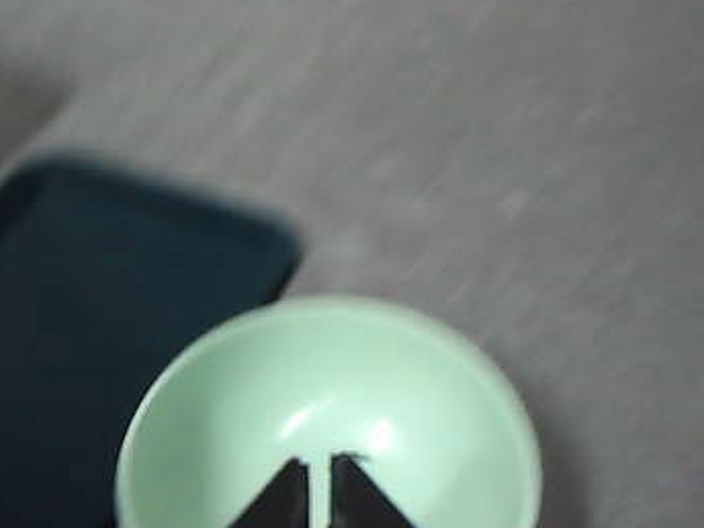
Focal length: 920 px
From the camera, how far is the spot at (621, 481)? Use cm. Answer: 36.1 centimetres from the camera.
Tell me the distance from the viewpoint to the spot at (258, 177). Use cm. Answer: 47.7 centimetres or so.
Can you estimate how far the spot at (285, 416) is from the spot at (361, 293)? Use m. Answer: Estimated: 0.075 metres.
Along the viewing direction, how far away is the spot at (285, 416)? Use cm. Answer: About 37.8 centimetres.
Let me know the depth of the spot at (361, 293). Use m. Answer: Roughly 0.426 metres.
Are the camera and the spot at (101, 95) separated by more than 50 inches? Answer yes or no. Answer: No.
